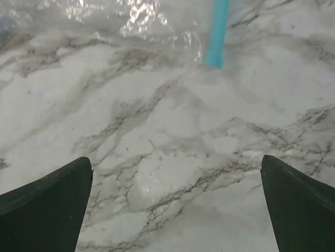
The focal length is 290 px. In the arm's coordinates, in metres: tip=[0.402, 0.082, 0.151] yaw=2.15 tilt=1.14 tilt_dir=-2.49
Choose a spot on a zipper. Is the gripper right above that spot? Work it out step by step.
Zipper: at (219, 6)
Spot straight below the gripper: (203, 181)
Error right in the picture: about 0.023 m
Error up in the picture: about 0.164 m
Picture right, in the arm's axes = (cos(yaw), sin(yaw)) = (cos(2.15), sin(2.15)) = (-0.547, 0.837)
Picture up, in the arm's axes = (-sin(yaw), cos(yaw)) = (-0.837, -0.547)
Move = error right * picture right + error up * picture up = 0.023 * (-0.547, 0.837) + 0.164 * (-0.837, -0.547) = (-0.150, -0.070) m
New position = tip + move = (0.402, 0.082) + (-0.150, -0.070) = (0.252, 0.012) m
Length of the move = sqrt((-0.150)^2 + (-0.070)^2) = 0.166 m
Lined up (within 0.02 m)? 0.166 >= 0.02, so no
